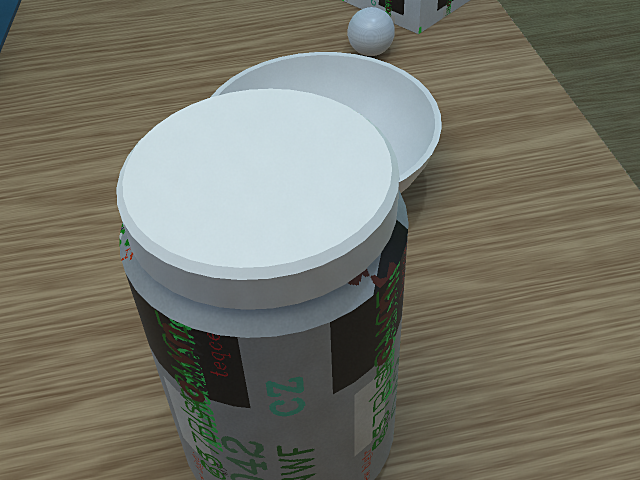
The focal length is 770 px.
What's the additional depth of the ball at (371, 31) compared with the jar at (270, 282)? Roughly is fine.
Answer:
Approximately 27 cm.
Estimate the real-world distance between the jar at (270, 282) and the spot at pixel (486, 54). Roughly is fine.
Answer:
Approximately 34 cm.
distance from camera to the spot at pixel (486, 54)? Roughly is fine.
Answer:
Approximately 47 cm.
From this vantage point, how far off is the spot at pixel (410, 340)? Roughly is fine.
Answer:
Approximately 33 cm.
